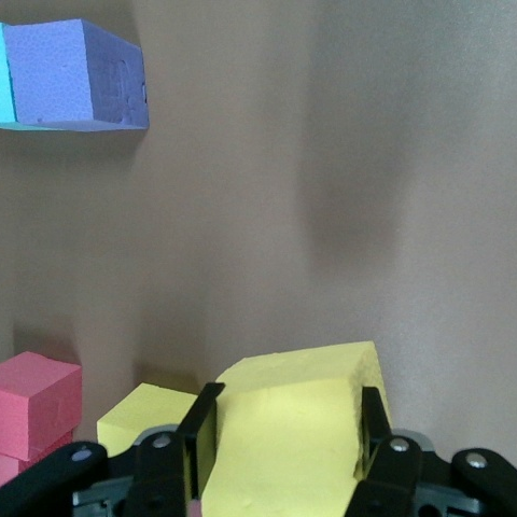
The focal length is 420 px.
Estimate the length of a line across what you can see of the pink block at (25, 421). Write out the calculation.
True size ≈ 9.5 cm
Edge pixels: (25, 352), (25, 460)
Size in pixels = 460 - 352 = 108 px
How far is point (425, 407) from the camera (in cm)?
32.6
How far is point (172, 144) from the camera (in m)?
0.322
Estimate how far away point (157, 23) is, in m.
0.305
